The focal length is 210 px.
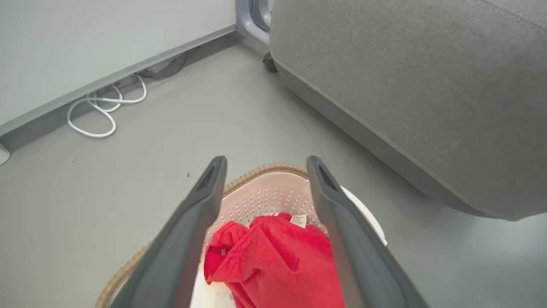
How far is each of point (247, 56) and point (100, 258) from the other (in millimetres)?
628

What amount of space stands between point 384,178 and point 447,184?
0.483ft

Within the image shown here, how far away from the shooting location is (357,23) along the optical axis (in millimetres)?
300

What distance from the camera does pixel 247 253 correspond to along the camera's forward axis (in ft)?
0.861

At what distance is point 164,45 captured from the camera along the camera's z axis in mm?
525

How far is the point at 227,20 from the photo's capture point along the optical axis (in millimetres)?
611

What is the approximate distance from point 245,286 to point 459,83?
358mm

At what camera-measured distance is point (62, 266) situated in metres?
0.329

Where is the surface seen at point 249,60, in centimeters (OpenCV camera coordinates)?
(-7.6, -28.0, 66.7)

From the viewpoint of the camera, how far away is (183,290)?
5.9 cm

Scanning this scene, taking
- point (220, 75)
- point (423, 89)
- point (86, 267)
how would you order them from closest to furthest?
1. point (423, 89)
2. point (86, 267)
3. point (220, 75)

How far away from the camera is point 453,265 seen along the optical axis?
365mm

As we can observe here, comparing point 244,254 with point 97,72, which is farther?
point 97,72

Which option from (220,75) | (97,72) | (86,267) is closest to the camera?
(86,267)

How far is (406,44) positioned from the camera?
26.7 centimetres

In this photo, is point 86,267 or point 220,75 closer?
point 86,267

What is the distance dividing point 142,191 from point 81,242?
0.127m

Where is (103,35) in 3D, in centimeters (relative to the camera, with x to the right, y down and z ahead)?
(-35.5, -23.3, 41.9)

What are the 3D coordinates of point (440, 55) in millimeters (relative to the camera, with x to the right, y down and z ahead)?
(202, -111, 245)

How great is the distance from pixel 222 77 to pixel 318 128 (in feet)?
1.052

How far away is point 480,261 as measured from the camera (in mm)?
369

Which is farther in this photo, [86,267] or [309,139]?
[309,139]

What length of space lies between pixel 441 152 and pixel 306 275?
256 millimetres
